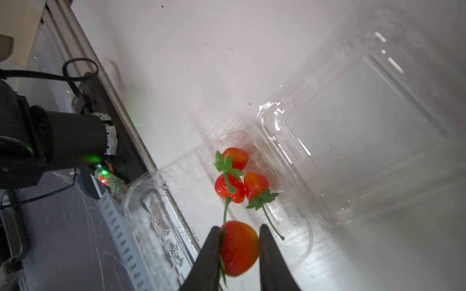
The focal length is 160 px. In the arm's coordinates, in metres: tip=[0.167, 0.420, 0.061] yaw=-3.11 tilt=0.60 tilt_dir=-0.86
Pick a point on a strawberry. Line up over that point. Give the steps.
Strawberry: pixel (239, 249)
Where the gripper would land: (234, 237)
Error right in the image ≈ 0.008 m
Error up in the image ≈ 0.002 m
Image right, in the arm's axes = (cos(yaw), sin(yaw)) = (cos(-3.11), sin(-3.11)) = (-1.000, -0.032)
Image up, in the arm's axes = (-sin(yaw), cos(yaw)) = (0.032, -1.000)
Move = error right * image right + error up * image up = 0.008 * (-1.000, -0.032) + 0.002 * (0.032, -1.000) = (-0.008, -0.002) m
Goal = tip + move = (0.167, 0.420) + (-0.008, -0.002) = (0.159, 0.418) m
Distance to move = sqrt((-0.008)^2 + (-0.002)^2) = 0.008 m
Lined up before moving (within 0.02 m)? 0.008 < 0.02, so yes
